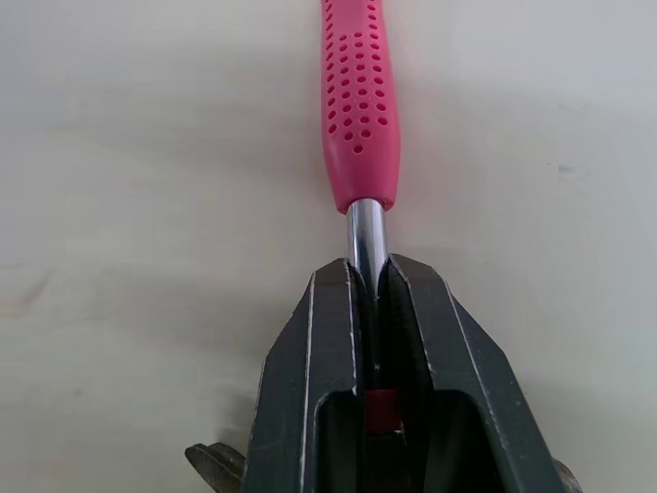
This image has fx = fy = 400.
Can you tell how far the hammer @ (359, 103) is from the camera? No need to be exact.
4 inches
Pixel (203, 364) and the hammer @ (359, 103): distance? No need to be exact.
3 inches
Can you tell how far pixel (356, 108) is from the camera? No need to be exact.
4 inches
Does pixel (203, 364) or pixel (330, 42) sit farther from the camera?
Pixel (330, 42)
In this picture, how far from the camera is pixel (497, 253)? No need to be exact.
4 inches
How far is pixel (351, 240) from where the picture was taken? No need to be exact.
4 inches
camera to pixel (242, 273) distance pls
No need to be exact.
4 inches
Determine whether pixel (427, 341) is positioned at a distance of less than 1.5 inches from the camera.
No
